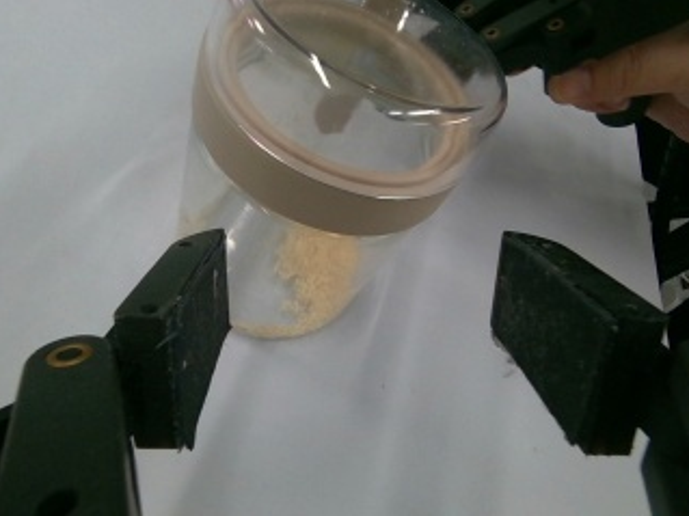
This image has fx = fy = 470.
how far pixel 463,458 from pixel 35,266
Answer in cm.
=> 18.0 cm
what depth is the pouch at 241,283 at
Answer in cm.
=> Not found
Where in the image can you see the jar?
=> 333,169
